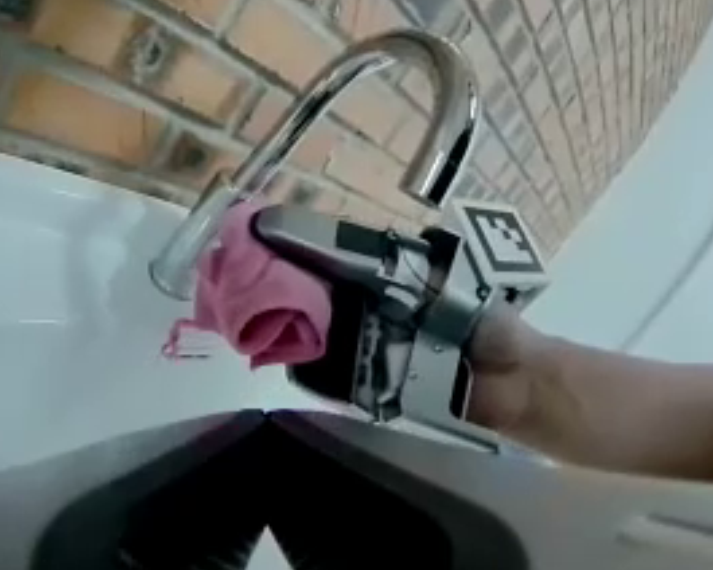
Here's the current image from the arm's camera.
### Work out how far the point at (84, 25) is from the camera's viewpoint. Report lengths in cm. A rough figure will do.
18 centimetres.

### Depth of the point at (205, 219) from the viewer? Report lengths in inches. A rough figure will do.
11 inches.

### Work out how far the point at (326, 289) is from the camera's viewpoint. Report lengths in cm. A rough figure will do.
24 centimetres.

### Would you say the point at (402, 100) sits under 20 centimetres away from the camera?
Nope.

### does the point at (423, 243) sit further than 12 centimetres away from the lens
Yep.

